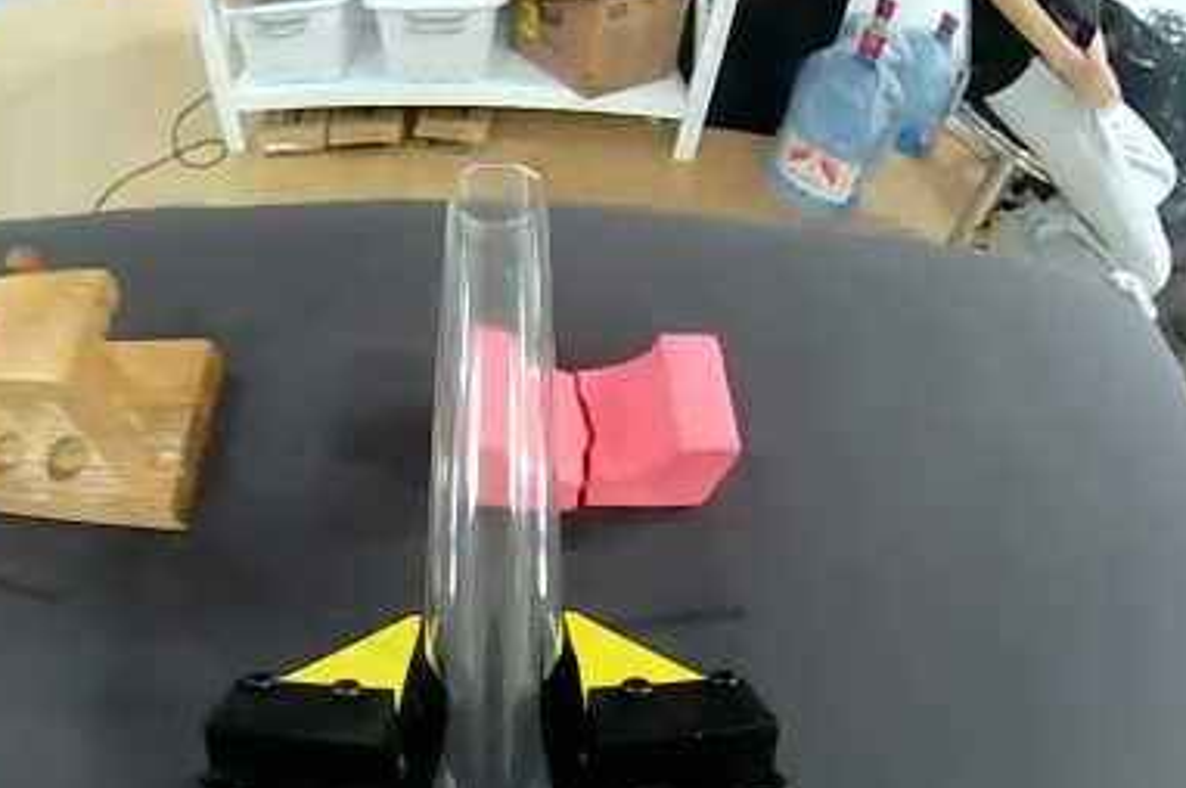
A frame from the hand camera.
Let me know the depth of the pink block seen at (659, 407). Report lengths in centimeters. 18.8 centimeters.
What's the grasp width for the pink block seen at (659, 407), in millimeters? 44 millimeters.
